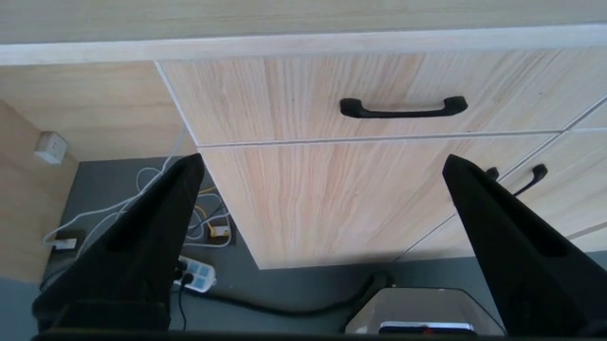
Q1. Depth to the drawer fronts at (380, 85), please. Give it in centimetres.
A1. 28.2 centimetres.

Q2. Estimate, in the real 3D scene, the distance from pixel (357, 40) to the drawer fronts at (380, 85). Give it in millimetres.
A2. 60 millimetres.

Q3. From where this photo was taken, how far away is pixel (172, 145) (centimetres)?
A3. 107.9 centimetres.

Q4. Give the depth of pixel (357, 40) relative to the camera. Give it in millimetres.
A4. 234 millimetres.

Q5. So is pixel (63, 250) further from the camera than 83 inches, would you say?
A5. No.

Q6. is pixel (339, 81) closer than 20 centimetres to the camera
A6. No.

